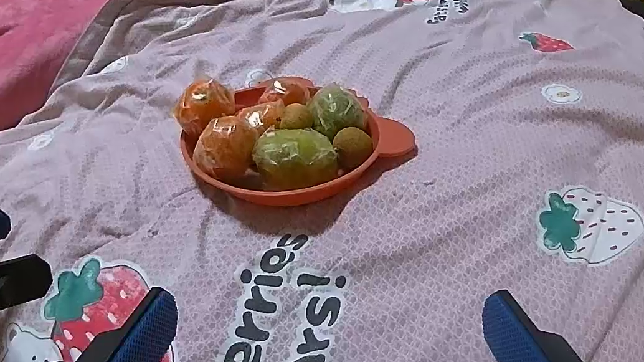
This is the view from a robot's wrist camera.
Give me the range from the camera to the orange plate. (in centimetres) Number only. 25
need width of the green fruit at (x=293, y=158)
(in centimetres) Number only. 5
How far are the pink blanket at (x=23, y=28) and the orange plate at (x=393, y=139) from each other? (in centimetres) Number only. 54
